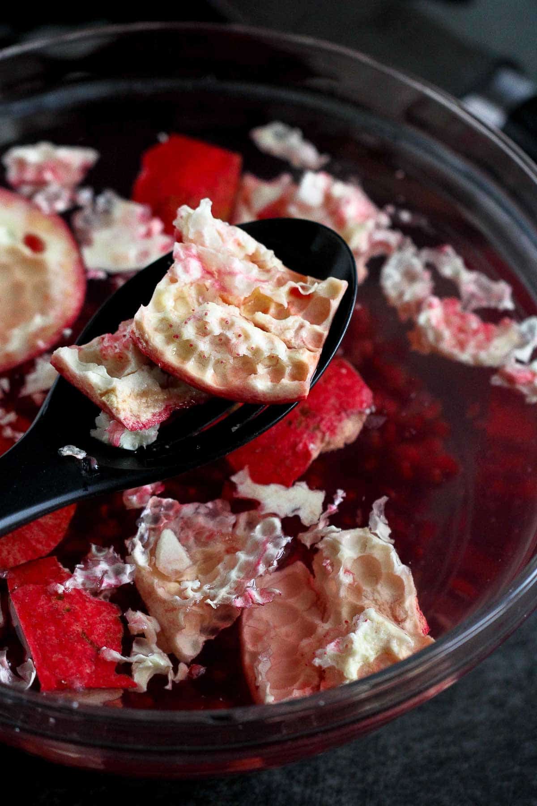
viewer distance to the red pomegranate rind at pixel x=125, y=380: 0.36 metres.
Euclidean distance the spot at pixel x=375, y=446 to the red pomegranate rind at pixel x=125, y=380: 0.09 metres.
the spot at pixel x=365, y=368 range from camera: 0.43 metres.
